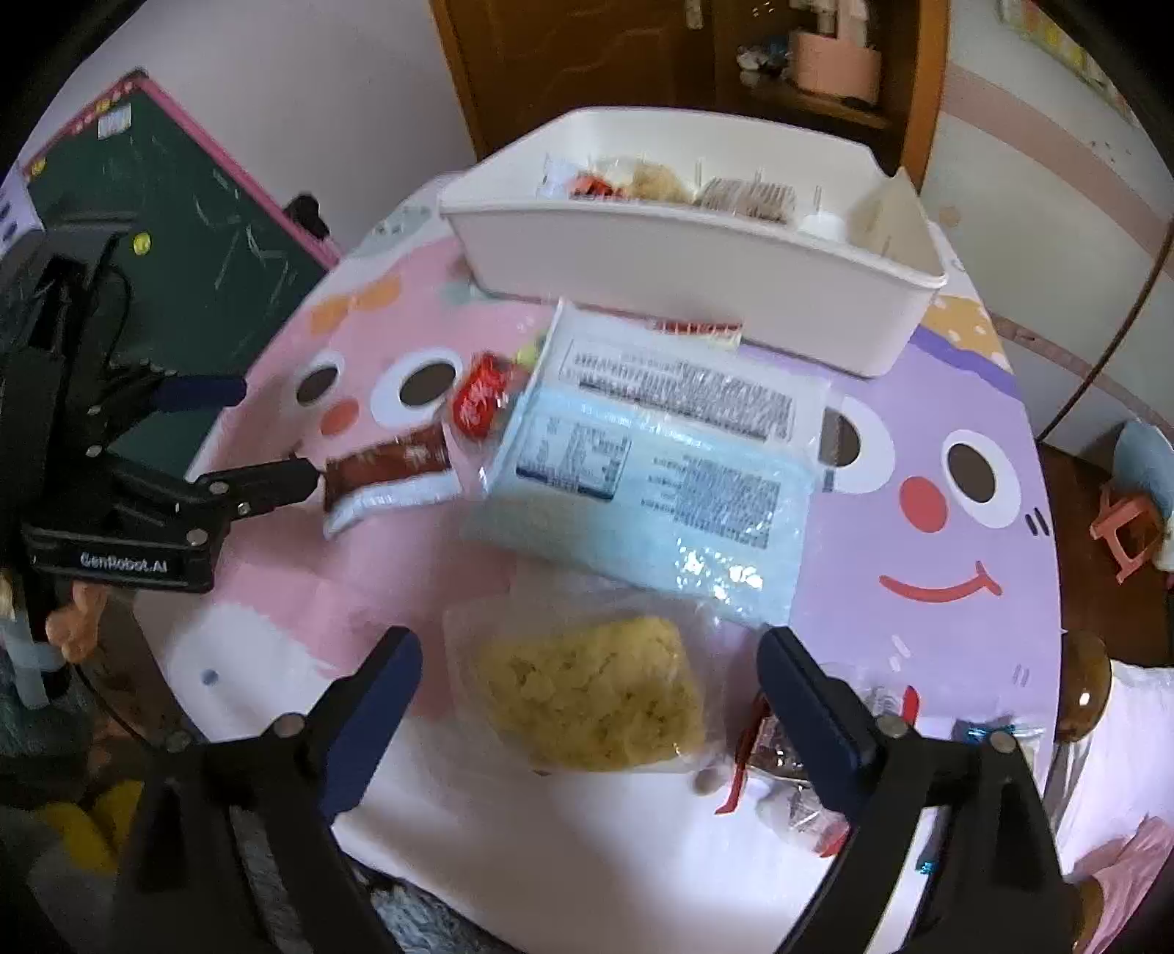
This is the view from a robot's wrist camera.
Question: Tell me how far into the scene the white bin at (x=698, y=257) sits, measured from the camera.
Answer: ~21 cm.

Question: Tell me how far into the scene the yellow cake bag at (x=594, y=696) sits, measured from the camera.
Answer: ~15 cm.

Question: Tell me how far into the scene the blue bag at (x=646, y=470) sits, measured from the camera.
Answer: ~18 cm.

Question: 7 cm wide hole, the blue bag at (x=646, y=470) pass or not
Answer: No.

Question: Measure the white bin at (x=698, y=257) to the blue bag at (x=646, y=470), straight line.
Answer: ~12 cm.

